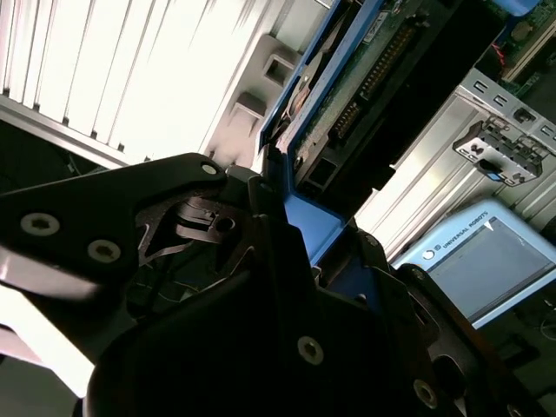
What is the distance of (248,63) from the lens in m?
0.43

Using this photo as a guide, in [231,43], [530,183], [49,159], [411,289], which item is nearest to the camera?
[411,289]

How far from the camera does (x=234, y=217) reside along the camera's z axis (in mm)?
111

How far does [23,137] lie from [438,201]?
1530 mm

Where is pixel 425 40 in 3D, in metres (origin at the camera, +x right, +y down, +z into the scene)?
(0.046, -0.052, 0.106)

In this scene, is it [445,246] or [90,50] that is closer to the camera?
[90,50]

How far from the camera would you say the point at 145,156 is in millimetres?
501

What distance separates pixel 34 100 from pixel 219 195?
49.0cm

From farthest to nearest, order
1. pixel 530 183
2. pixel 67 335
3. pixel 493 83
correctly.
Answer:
pixel 530 183 > pixel 493 83 > pixel 67 335

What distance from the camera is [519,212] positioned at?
533mm

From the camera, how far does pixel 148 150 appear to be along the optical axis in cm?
49.6

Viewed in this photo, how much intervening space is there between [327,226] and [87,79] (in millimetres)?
448

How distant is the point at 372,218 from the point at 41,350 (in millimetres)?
518

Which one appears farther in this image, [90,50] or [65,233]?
[90,50]

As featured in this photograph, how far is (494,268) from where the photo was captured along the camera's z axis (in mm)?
559

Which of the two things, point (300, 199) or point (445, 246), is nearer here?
point (300, 199)

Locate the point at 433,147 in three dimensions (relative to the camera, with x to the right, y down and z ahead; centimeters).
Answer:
(22.2, -8.4, 48.4)

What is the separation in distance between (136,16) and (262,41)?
0.501 ft

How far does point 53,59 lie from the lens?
43.3cm

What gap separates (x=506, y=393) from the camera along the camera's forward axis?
87 mm

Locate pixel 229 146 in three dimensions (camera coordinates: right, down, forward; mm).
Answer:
(-66, -84, 480)

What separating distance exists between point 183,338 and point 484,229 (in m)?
0.56

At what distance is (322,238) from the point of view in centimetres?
13.4
